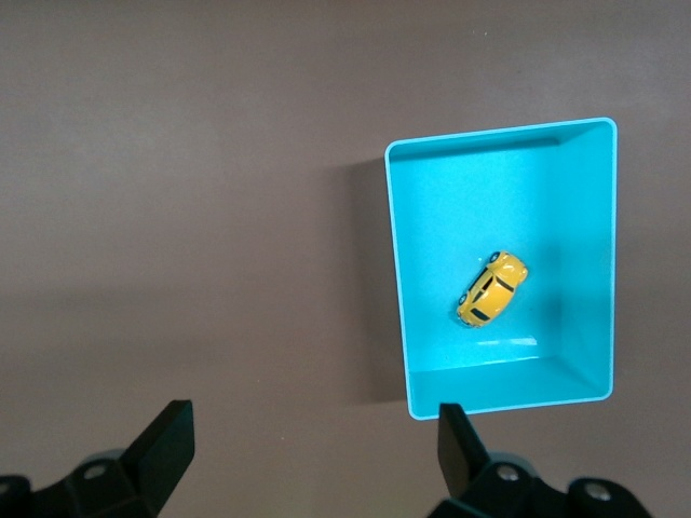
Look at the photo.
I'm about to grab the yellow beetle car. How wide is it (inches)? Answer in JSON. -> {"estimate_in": 1.9}
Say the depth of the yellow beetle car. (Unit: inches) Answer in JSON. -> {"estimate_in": 21.2}
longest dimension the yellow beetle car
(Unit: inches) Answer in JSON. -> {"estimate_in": 4.3}
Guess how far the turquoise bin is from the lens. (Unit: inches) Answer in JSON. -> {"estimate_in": 21.7}
